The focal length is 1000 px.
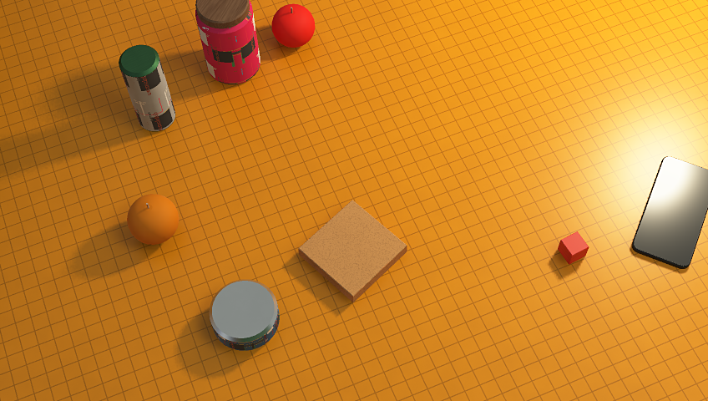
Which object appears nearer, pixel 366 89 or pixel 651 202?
pixel 651 202

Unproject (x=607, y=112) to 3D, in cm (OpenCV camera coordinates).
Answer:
(35.8, -12.4, 141.7)

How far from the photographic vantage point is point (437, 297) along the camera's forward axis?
127.8 centimetres

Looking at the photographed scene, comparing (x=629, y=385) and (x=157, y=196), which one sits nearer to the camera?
(x=629, y=385)

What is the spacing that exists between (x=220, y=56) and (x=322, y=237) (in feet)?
0.983

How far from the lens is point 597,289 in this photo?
1.280 metres

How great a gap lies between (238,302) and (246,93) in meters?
0.344

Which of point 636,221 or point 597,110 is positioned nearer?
point 636,221

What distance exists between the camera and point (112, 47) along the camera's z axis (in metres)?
1.490

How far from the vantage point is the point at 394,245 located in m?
1.294

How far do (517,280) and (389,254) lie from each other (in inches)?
6.59

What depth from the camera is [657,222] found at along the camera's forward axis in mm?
1318

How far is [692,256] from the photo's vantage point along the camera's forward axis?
1294 millimetres

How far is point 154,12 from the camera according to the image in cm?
152.2

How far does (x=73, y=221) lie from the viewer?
52.83 inches

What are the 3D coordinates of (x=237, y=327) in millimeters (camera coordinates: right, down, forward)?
(-142, 154, 1224)

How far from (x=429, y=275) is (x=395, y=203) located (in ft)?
0.377

